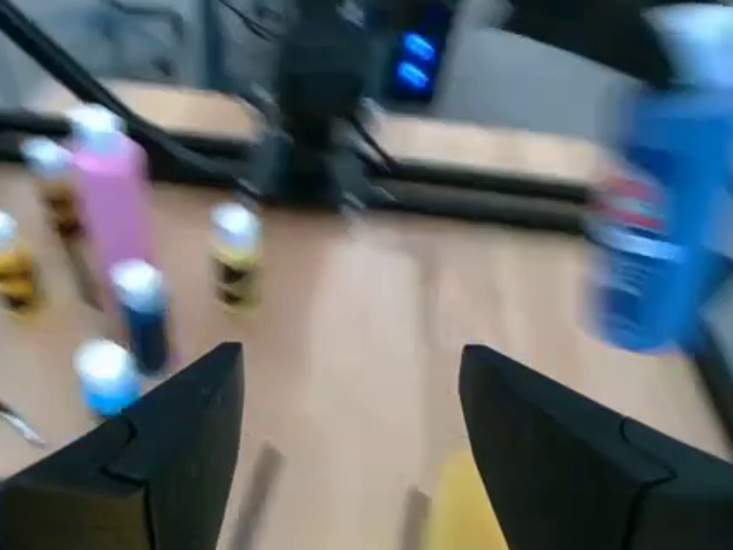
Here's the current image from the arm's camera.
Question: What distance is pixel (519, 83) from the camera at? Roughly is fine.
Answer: 266 centimeters

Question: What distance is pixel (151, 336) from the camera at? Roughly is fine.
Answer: 39 centimeters

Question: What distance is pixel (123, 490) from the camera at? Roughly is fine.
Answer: 5 centimeters

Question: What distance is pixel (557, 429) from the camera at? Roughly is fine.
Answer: 8 centimeters

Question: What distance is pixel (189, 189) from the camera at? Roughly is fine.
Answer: 58 centimeters

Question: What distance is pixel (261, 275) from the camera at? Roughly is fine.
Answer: 51 centimeters

